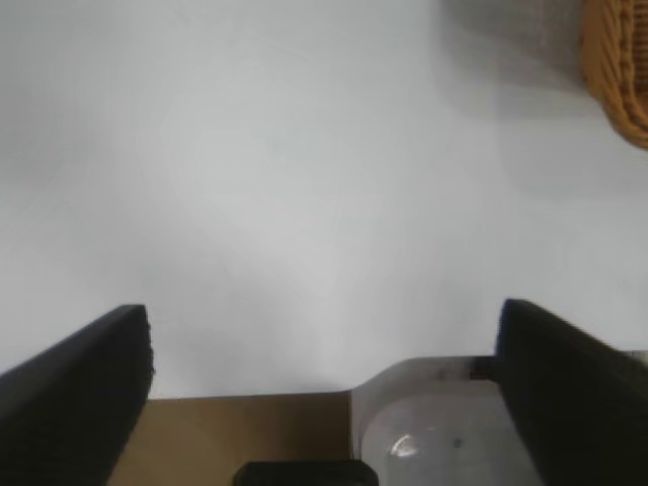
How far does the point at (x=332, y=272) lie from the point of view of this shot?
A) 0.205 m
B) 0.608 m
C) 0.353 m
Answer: C
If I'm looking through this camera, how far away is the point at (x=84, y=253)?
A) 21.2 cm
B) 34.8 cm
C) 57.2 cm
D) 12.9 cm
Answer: B
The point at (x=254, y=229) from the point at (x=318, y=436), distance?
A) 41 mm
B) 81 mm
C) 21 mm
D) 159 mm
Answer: D
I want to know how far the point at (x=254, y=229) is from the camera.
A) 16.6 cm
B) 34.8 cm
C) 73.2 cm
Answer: B
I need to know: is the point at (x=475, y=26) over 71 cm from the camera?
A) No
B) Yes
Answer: A
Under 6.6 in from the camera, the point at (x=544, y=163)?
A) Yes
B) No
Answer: B
